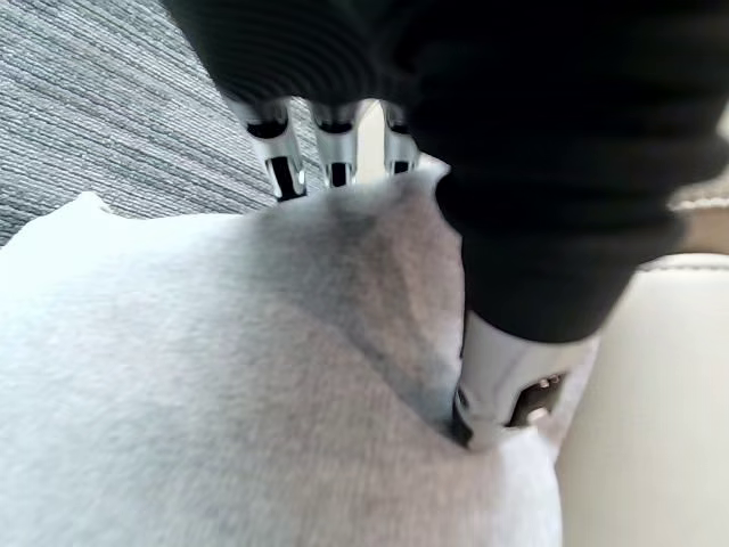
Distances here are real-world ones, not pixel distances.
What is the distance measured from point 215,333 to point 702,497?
0.168m

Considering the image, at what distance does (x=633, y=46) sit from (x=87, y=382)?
0.436 feet

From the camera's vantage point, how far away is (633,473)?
125 millimetres

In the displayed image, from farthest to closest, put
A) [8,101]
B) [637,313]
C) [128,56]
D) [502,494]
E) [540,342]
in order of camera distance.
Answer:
[128,56] → [8,101] → [637,313] → [502,494] → [540,342]

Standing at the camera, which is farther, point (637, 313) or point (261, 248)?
point (637, 313)

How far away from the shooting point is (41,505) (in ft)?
0.256

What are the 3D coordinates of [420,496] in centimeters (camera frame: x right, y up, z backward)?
(1.0, -4.7, -7.5)

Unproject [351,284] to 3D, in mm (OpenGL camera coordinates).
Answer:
(-6, -1, -92)

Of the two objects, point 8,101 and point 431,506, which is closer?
point 431,506

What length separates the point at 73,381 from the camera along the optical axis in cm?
9.5

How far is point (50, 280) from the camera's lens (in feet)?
0.433

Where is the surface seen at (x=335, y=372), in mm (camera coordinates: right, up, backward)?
(-9, -22, -83)

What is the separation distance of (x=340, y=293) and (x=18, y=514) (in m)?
0.092

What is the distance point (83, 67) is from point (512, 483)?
0.433 metres

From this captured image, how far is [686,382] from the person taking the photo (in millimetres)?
127

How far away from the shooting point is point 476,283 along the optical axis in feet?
0.224

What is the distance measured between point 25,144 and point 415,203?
1.115 feet

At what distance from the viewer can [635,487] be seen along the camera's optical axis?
12.3 centimetres

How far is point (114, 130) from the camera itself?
0.309 meters

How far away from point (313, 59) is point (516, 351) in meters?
0.068

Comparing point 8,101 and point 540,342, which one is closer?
point 540,342

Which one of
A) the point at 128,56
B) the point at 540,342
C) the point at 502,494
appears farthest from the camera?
the point at 128,56

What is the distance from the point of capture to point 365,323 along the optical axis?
0.087 metres
